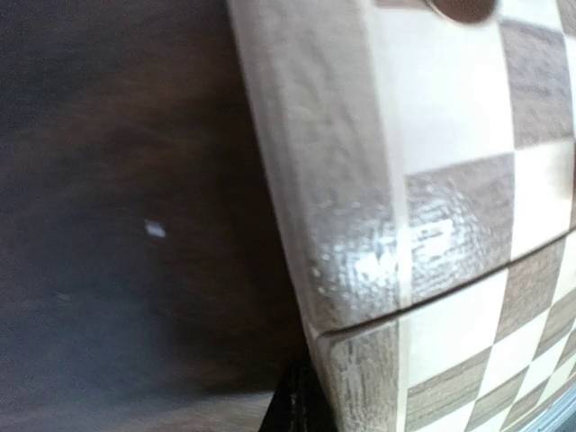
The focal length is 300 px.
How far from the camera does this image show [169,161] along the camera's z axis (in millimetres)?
65

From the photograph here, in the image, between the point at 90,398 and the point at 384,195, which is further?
the point at 90,398

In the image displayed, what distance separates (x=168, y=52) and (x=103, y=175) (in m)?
0.033

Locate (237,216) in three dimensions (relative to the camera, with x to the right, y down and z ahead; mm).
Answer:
(-14, -2, 73)

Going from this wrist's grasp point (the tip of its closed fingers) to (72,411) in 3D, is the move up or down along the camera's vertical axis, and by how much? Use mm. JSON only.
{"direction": "down", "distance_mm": 21}

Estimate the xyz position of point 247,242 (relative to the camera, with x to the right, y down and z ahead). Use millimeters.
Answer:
(-12, 4, 76)

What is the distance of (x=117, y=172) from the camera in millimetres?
63

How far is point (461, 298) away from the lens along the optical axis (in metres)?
0.064

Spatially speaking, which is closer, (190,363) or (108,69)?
(108,69)

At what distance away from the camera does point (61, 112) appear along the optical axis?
0.181 feet

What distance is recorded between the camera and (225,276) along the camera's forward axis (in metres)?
0.077

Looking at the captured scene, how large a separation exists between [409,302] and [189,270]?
0.177ft

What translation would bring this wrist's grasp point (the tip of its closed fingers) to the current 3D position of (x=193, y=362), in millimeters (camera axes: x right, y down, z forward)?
(-33, -11, -9)

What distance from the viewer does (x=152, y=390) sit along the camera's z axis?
0.085 metres

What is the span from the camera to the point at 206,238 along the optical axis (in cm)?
7.3

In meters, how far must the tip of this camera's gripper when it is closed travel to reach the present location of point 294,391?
0.017

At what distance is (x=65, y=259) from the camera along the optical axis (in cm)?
6.6

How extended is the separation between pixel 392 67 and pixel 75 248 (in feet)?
0.279

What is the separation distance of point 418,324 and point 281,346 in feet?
0.143

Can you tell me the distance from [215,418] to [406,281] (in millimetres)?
87

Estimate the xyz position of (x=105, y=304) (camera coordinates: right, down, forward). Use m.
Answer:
(-0.054, 0.022, 0.072)

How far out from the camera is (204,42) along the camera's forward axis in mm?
59

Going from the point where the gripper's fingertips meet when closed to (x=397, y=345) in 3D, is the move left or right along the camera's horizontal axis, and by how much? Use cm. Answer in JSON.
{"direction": "right", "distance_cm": 2.2}

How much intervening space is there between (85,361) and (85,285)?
31 millimetres

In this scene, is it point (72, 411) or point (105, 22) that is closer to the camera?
point (105, 22)
